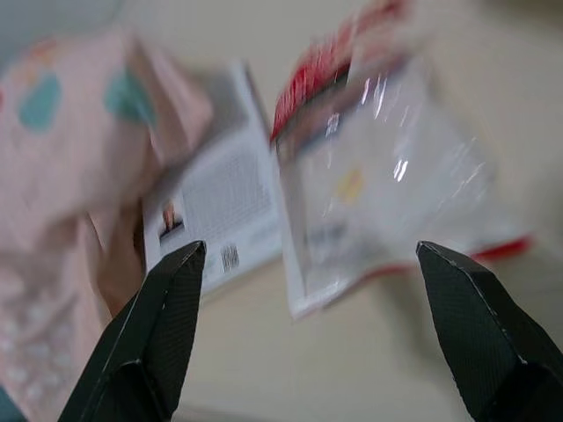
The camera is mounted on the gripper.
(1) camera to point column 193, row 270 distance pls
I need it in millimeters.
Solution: Approximately 97 mm.
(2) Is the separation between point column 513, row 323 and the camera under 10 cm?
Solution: Yes.
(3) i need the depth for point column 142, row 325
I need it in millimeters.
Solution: Roughly 70 mm from the viewpoint.
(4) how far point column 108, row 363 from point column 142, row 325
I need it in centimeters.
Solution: 0.9 cm
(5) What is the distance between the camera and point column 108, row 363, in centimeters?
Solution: It's about 6.4 cm away.
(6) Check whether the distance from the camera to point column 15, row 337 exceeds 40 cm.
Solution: No.
